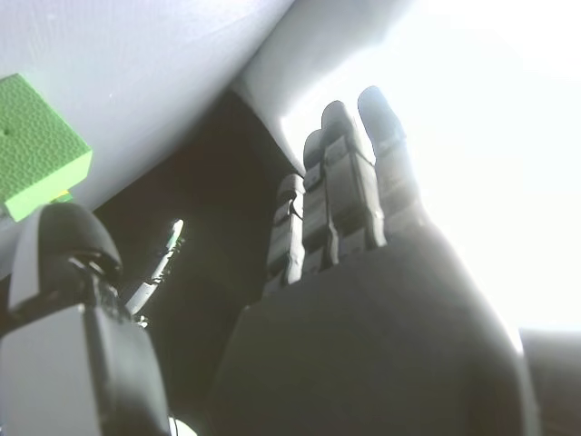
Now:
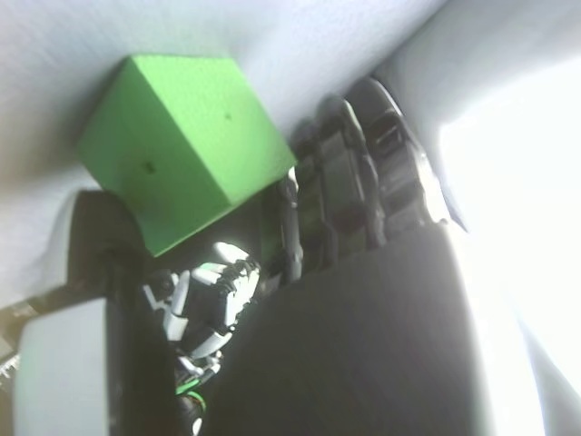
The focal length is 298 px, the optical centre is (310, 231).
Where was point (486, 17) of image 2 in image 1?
[292, 55]
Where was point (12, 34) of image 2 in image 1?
[96, 52]
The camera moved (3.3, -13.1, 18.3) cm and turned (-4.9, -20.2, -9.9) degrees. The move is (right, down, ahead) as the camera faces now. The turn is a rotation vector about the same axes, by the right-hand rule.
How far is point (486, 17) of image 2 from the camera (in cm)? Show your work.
In image 1: (292, 55)
Lens distortion: small
Without the rotation = (292, 55) rotated by (4.9, 20.2, 9.9) degrees = (439, 15)
Parallax in x = 439 - 486 = -47 px
Pixels from centre = 439 - 310 = 129 px
Depth = (focal length × move right - pixels from centre × move ahead) / parallax = (298 × 3.3 - 129 × 18.3) / (-47) = (983.4 - 2360.7) / (-47) = -1377.3 / (-47) = 29.3 cm
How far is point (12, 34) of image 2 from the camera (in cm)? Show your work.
In image 1: (96, 52)
Lens distortion: too large to triangulate
Depth ≈ 8.4 cm
